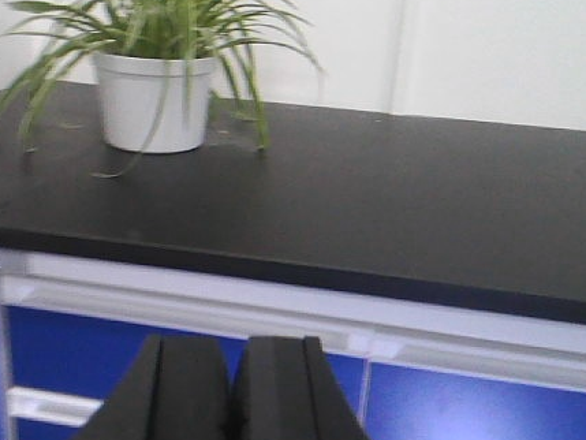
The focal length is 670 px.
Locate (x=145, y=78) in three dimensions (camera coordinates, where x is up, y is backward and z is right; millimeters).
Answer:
(180, -842, -187)

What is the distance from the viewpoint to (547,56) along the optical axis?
4.056ft

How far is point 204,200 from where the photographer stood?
759mm

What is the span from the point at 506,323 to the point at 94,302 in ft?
1.306

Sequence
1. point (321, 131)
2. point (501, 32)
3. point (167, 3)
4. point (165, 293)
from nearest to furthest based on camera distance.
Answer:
point (165, 293)
point (167, 3)
point (321, 131)
point (501, 32)

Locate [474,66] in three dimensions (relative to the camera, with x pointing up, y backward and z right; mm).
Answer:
(278, -1252, 326)

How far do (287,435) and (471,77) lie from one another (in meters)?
1.250

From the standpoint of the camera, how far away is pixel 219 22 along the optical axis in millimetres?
889

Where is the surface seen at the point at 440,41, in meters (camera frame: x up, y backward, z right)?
(0.321, -1.241, 0.264)

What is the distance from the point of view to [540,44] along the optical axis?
4.036 feet

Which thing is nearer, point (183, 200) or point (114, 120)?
point (183, 200)

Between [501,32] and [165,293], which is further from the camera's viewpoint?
[501,32]

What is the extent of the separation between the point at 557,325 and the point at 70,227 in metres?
0.463

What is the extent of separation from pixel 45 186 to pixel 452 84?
800 mm

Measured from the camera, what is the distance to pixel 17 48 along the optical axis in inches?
47.69

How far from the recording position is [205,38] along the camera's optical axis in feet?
2.836

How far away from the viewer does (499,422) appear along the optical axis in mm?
685

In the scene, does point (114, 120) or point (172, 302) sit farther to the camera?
point (114, 120)

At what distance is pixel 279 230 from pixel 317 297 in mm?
89

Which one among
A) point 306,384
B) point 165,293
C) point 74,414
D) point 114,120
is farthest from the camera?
point 114,120

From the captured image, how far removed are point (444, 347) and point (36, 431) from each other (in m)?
0.460

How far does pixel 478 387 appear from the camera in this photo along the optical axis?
2.209 feet

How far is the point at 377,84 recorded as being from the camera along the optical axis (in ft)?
4.176
